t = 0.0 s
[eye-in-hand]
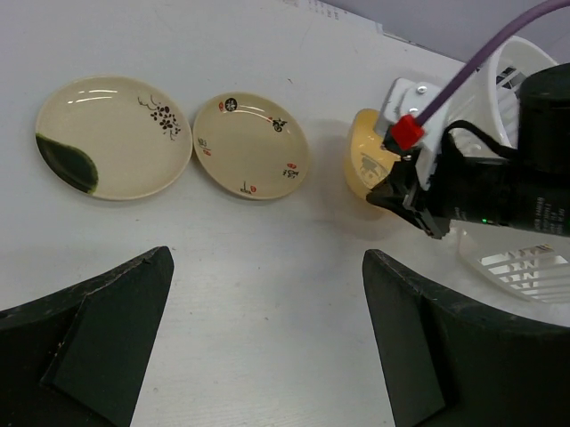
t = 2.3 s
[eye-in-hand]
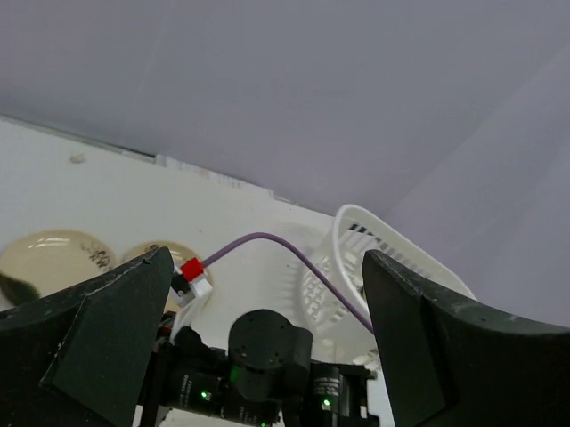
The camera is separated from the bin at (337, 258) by 602 mm.
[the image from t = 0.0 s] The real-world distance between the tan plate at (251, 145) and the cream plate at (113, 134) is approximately 160 mm.
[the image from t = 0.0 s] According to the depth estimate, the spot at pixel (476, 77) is 463 mm from the camera.
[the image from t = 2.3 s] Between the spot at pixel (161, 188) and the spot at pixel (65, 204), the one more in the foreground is the spot at pixel (65, 204).
